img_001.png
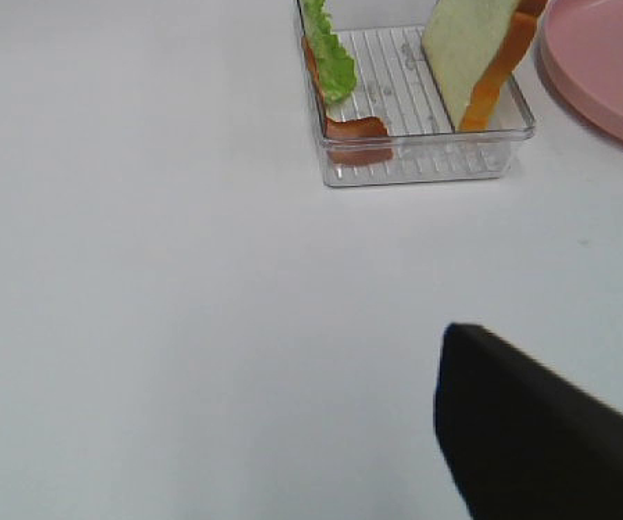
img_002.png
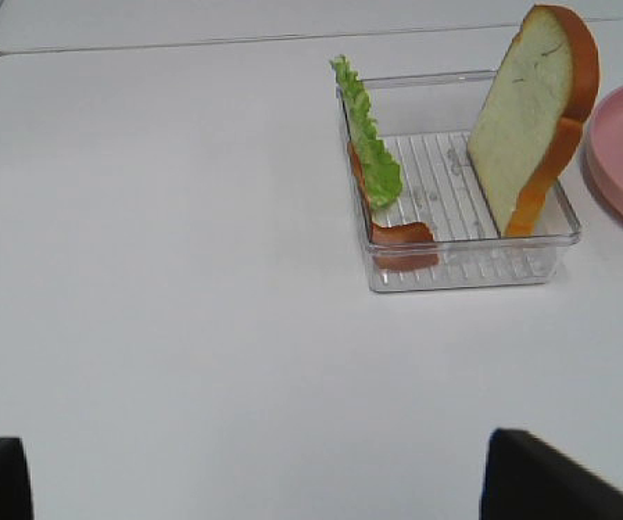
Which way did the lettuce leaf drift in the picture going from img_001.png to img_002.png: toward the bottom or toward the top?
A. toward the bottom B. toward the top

A

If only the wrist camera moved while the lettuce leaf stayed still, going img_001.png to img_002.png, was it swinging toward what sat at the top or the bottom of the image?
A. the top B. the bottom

A

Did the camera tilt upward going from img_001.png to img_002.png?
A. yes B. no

A

